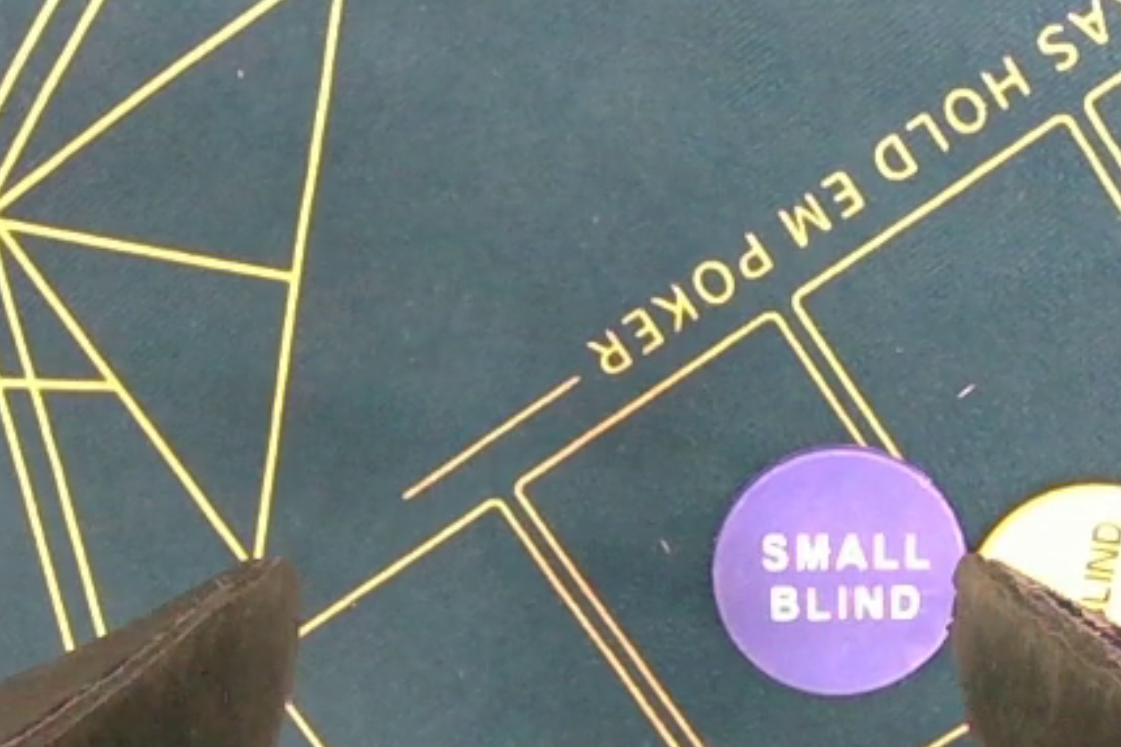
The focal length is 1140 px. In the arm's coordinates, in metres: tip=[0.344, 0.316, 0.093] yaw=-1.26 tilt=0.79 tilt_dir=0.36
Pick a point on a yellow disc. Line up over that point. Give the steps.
Yellow disc: pixel (1096, 536)
Going straight down, the gripper lands at: (637, 572)
Gap right in the picture ≈ 0.086 m
Gap up in the picture ≈ 0.007 m
Picture right, in the arm's axes = (cos(yaw), sin(yaw)) = (cos(-1.26), sin(-1.26)) = (0.306, -0.952)
Picture up, in the arm's axes = (-sin(yaw), cos(yaw)) = (0.952, 0.306)
Move = gap right × picture right + gap up × picture up = 0.086 × (0.306, -0.952) + 0.007 × (0.952, 0.306) = (0.033, -0.080) m
Target = tip + move = (0.344, 0.316) + (0.033, -0.080) = (0.377, 0.236) m
Length of the move = √(0.033² + (-0.080)²) = 0.087 m
Lined up already (within 0.02 m)? 0.087 ≥ 0.02, so no
